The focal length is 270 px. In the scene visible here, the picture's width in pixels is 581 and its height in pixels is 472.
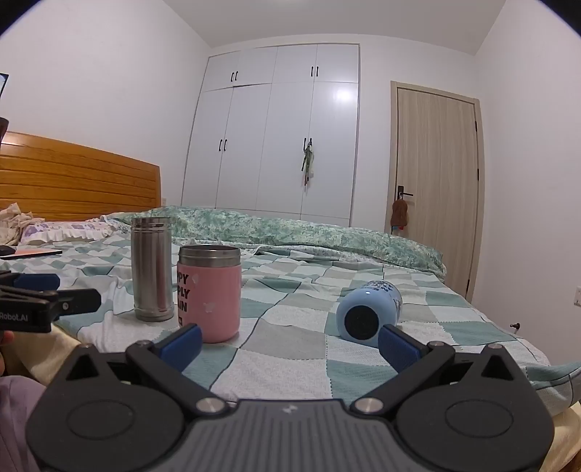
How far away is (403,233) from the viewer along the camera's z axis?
7.166ft

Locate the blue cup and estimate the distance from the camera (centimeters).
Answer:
[369, 312], 32.5 centimeters

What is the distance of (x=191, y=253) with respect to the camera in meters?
0.301

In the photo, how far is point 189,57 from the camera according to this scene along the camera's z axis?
84.38 inches

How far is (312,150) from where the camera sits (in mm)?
2296

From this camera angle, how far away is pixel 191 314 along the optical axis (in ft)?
0.978

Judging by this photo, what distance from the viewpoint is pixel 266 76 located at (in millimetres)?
2311

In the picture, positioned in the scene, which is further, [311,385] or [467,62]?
[467,62]

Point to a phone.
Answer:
(31, 253)

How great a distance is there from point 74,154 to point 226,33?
2.187 m

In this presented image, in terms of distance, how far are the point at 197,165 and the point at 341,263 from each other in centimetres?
219.4

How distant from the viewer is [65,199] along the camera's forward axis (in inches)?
48.42

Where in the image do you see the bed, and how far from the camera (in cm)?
(290, 348), 31.2 cm

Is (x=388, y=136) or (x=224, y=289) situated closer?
(x=224, y=289)

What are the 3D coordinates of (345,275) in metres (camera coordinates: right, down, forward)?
(0.174, 0.046, 0.886)

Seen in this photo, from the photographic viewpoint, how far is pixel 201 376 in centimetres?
22.6

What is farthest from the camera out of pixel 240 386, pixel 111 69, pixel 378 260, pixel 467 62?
pixel 467 62

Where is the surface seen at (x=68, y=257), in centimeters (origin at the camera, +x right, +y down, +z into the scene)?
(-74.2, -1.2, 66.9)

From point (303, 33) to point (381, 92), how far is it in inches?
44.70

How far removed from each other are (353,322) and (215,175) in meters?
2.542
